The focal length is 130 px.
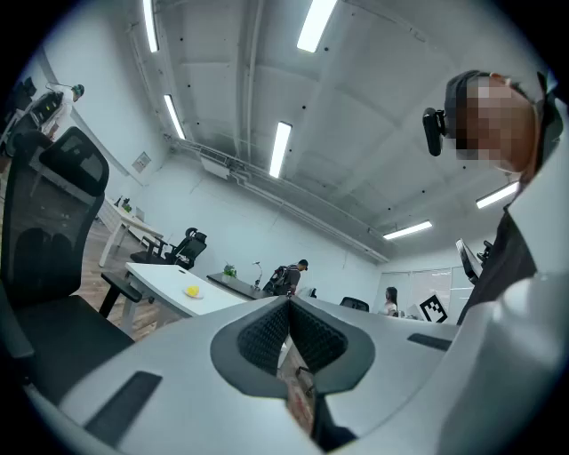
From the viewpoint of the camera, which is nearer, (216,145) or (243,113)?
(243,113)

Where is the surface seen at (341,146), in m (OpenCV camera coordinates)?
(1.145, -1.690, 2.405)

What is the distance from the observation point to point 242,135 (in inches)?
111.49

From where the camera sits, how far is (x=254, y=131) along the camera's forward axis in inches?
107.95

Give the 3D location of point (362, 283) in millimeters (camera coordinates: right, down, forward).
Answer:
(2355, 1732, 3674)

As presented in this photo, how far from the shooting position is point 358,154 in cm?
239.1

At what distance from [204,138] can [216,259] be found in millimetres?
3446

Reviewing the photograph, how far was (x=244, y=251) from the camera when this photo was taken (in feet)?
10.97

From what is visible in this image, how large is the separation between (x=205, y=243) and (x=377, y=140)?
4465 millimetres

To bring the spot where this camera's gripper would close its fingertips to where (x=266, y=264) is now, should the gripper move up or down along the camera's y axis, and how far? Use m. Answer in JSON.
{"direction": "down", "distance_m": 0.877}

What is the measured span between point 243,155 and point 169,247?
310.6 centimetres

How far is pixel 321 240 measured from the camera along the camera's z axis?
3841mm

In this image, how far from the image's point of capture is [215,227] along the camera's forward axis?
3.36 meters

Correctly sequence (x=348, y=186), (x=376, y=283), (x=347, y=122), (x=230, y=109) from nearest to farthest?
(x=347, y=122) < (x=230, y=109) < (x=348, y=186) < (x=376, y=283)

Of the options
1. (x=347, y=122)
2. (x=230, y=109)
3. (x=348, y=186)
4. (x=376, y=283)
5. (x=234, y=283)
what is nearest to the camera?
(x=234, y=283)

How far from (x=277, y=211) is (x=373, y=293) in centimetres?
395.4

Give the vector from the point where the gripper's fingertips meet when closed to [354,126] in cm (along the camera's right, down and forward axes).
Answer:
(123.2, -190.6, 184.3)

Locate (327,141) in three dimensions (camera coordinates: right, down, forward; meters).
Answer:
(0.858, -1.794, 2.445)

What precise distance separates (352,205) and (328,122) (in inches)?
97.31

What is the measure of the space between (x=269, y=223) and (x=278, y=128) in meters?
2.43

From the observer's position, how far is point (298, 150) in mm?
2878

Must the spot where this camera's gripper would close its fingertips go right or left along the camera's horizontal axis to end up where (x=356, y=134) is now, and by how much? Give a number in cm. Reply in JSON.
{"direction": "right", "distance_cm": 132.2}

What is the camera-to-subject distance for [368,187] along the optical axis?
2.98 meters

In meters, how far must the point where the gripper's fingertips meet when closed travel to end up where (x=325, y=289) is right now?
3.85

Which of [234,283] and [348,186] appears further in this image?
[348,186]

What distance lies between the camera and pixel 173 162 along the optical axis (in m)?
3.57

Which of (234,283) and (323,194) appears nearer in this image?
(234,283)
